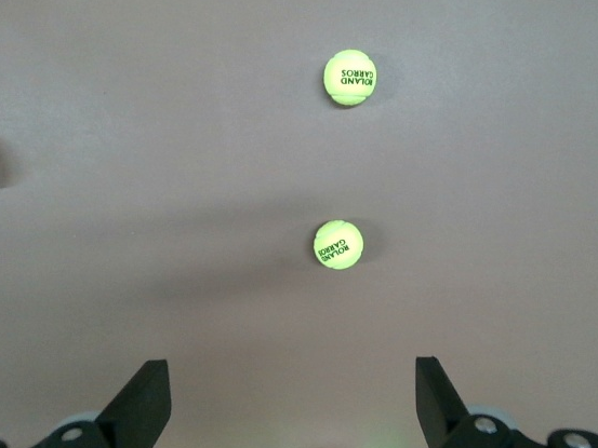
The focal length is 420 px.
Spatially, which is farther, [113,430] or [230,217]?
[230,217]

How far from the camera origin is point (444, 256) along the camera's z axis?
1.999 feet

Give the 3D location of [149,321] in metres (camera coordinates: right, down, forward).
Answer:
(-0.230, 0.150, 0.662)

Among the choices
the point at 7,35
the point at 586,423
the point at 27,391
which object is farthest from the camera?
the point at 27,391

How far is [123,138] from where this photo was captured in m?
0.605

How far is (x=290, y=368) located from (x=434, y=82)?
47.8 cm

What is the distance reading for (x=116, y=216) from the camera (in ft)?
2.065

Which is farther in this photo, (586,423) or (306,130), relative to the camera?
(586,423)

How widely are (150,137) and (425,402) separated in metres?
0.558

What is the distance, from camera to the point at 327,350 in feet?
2.143

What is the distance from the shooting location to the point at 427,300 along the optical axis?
24.62 inches

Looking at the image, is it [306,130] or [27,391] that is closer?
[306,130]

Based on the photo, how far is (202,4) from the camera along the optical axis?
559 millimetres

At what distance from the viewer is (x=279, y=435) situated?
27.18 inches

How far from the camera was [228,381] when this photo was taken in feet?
2.216

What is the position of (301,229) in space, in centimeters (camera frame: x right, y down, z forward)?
(0.4, 0.8, 61.5)

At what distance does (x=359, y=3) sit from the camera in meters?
0.545

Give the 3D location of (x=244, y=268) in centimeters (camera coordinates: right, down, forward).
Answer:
(-8.0, 6.6, 63.4)

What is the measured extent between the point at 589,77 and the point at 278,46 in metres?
0.428

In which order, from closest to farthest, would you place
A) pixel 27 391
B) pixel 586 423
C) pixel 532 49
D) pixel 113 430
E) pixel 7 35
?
1. pixel 113 430
2. pixel 532 49
3. pixel 7 35
4. pixel 586 423
5. pixel 27 391

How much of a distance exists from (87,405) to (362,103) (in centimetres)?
64.6

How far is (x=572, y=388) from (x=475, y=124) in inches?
17.54

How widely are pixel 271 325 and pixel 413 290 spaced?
0.222 m
